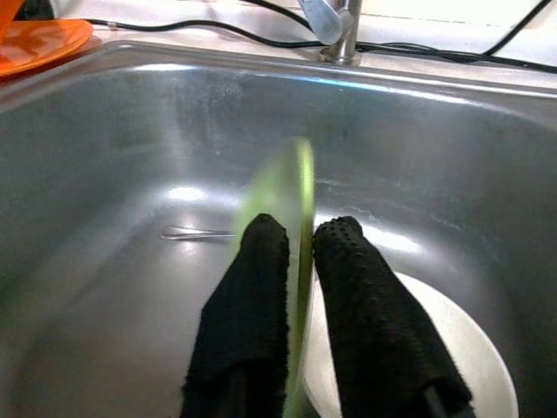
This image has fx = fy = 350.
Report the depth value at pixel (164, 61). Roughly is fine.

37 cm

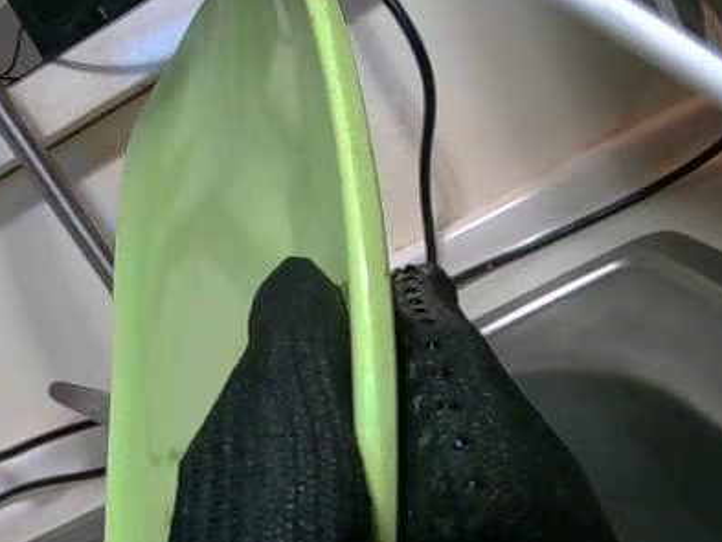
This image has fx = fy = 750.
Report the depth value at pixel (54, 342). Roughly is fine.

49 cm

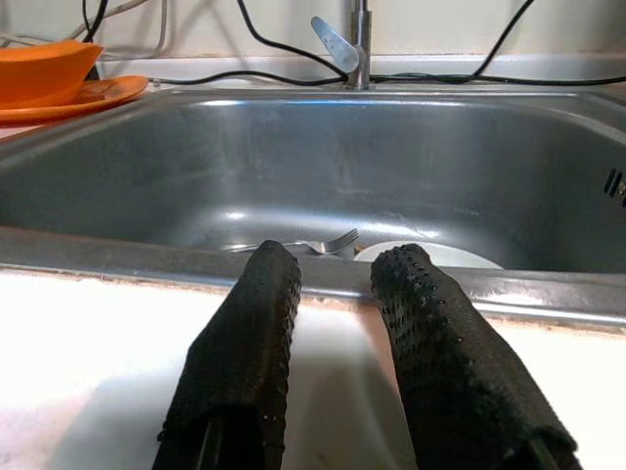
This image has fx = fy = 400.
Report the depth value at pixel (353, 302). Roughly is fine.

12 cm

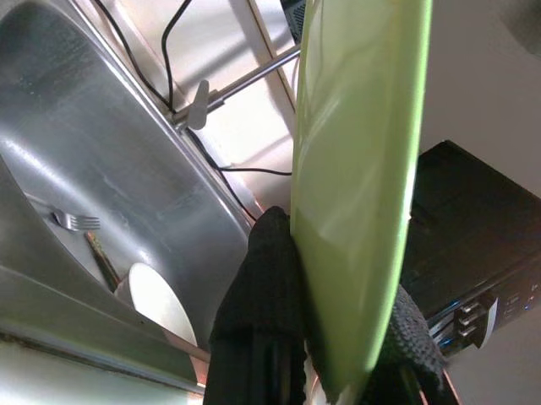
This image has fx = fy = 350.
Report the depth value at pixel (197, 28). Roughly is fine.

53 cm

